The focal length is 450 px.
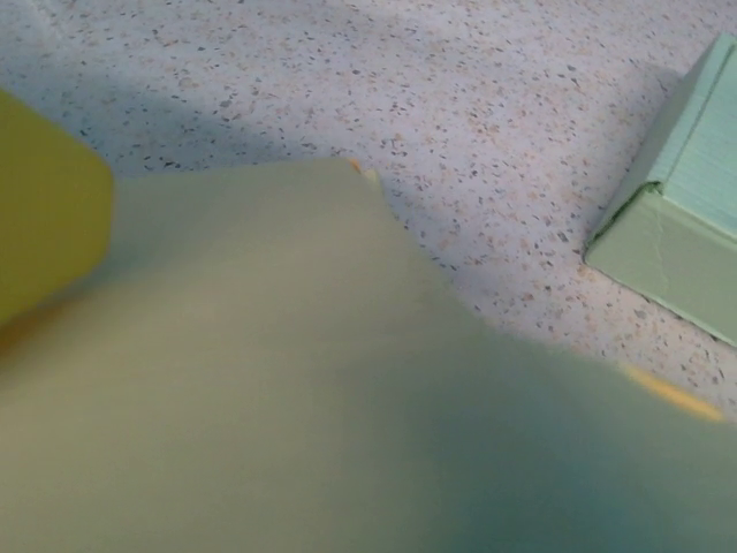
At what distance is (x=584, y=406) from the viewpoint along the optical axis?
0.454ft

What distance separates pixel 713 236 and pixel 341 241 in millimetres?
118

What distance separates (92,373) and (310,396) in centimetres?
5.8

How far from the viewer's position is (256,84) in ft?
0.67

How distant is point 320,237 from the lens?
15.6 cm

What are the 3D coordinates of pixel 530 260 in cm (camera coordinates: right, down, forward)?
(6.2, -0.8, 17.3)

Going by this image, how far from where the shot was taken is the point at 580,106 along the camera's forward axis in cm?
21.5

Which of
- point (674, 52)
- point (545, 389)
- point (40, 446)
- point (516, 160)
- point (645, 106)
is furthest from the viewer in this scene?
point (674, 52)

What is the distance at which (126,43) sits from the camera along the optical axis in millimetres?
210

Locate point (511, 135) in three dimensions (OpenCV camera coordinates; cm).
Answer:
(6.4, -6.6, 20.3)

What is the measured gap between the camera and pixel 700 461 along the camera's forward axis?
0.435 ft

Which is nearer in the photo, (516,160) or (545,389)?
(545,389)

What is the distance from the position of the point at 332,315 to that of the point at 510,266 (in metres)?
0.07

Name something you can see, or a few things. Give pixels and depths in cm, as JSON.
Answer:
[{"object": "pale panel", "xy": [288, 380], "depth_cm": 12.2}]

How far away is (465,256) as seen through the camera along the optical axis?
0.17 m

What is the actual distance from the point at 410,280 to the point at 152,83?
0.15 meters

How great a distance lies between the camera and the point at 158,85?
7.85 inches

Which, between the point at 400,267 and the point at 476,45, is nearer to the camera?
the point at 400,267
